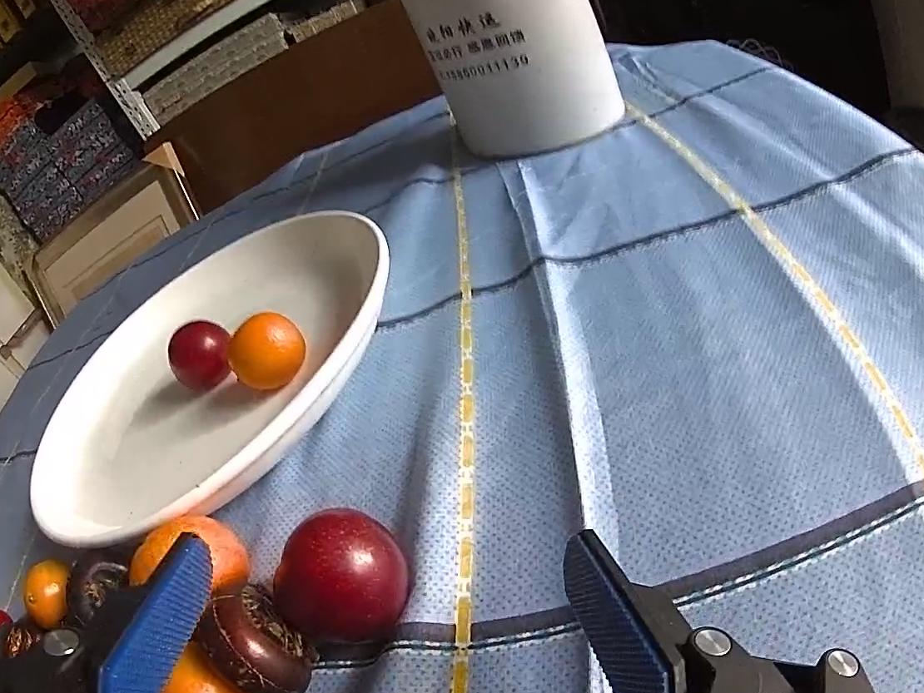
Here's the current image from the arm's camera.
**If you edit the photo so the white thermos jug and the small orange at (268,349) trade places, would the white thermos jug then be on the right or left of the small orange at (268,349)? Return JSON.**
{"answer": "left"}

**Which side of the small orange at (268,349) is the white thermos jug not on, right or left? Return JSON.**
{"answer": "left"}

